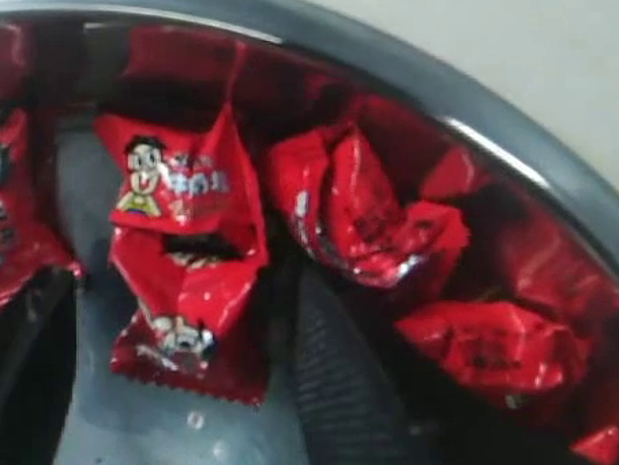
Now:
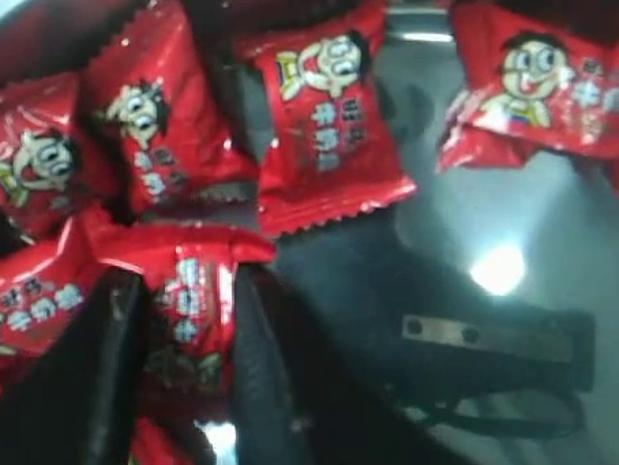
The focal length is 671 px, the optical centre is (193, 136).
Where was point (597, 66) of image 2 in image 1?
[184, 158]
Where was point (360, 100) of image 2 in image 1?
[2, 203]
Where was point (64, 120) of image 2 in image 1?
out of view
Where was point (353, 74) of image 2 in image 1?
out of view
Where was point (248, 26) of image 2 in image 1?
out of view
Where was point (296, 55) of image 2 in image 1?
out of view
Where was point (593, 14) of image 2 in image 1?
[196, 111]
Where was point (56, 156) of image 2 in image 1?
out of view
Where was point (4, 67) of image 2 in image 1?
out of view
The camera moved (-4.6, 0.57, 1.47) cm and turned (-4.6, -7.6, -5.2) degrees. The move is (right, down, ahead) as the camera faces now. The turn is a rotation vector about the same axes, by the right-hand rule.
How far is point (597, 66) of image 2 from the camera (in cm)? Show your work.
Match in image 1: (184, 158)
Lens distortion: small
Corrected for the turn = (184, 158) rotated by (4.6, 7.6, 5.2) degrees = (274, 107)
Parallax in x = 274 - 597 = -323 px
Pixels from centre = 274 - 193 = 81 px
Depth = (focal length * move right - pixels from centre * move ahead) / parallax = (671 * (-4.6) - 81 * 1.47) / (-323) = (-3086.6 - 119.07) / (-323) = -3205.67 / (-323) = 9.9 cm
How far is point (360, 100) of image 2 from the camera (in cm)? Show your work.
Match in image 1: (2, 203)
Lens distortion: small
Corrected for the turn = (2, 203) rotated by (4.6, 7.6, 5.2) degrees = (93, 135)
Parallax in x = 93 - 360 = -267 px
Pixels from centre = 93 - 193 = -100 px
Depth = (focal length * move right - pixels from centre * move ahead) / parallax = (671 * (-4.6) - (-100) * 1.47) / (-267) = (-3086.6 - (-147)) / (-267) = -2939.6 / (-267) = 11.0 cm
